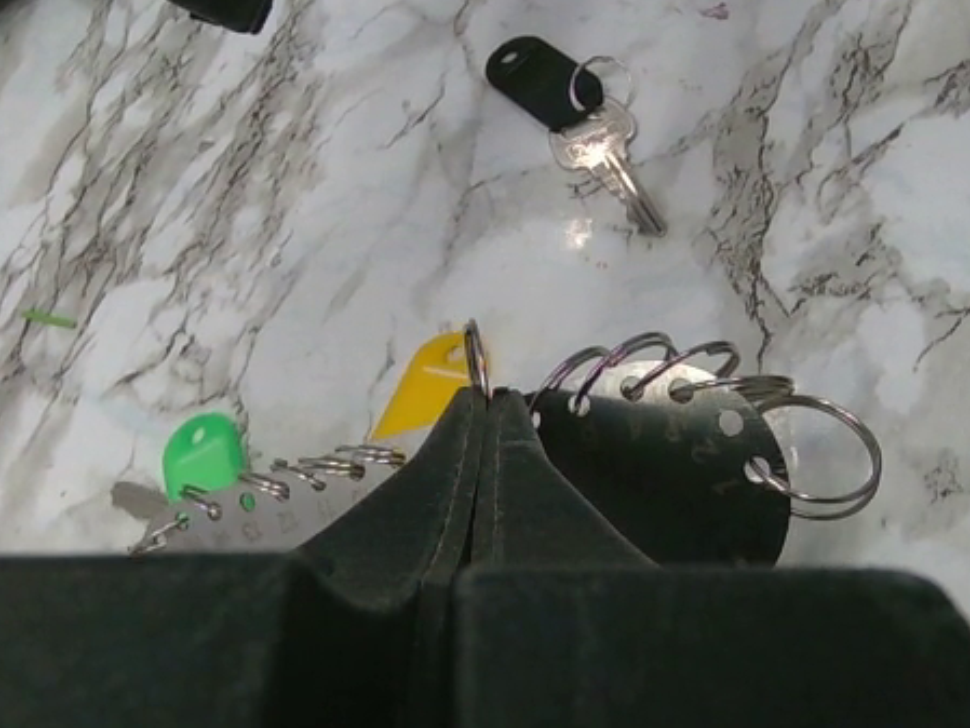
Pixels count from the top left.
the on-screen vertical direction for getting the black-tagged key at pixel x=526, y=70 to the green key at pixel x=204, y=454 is down
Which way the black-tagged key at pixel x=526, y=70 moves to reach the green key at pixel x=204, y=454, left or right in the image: left.
